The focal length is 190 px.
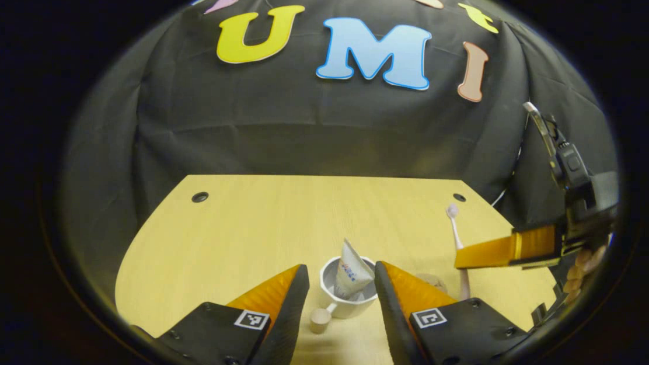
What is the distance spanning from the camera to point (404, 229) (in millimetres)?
410

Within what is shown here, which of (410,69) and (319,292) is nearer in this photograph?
(319,292)

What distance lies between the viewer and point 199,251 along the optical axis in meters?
0.293

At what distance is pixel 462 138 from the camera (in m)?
0.591

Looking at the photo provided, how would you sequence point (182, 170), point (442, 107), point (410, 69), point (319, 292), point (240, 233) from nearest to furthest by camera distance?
point (319, 292), point (240, 233), point (410, 69), point (442, 107), point (182, 170)

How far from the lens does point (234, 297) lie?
222mm

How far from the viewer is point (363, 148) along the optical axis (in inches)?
24.84

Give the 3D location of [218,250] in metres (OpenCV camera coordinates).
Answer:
(-0.221, 0.153, 0.310)

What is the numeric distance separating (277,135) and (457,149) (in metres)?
0.717

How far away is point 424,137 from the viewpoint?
0.600 m

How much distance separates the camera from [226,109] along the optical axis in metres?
0.542

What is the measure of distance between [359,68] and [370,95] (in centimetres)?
11.4

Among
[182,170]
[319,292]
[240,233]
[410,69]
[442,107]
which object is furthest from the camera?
[182,170]

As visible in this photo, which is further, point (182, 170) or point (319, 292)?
point (182, 170)

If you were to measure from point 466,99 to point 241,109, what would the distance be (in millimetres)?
841

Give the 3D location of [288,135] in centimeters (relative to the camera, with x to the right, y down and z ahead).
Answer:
(-12.7, -18.2, 60.9)

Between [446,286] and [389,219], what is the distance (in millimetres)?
243

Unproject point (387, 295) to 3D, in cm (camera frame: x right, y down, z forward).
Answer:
(3.7, 7.8, 8.8)

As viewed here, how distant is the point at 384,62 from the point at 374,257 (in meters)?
0.644

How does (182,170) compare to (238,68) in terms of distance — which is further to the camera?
(182,170)

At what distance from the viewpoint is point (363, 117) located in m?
0.574

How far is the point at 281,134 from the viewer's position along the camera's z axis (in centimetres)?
60.4

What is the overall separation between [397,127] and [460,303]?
636 mm
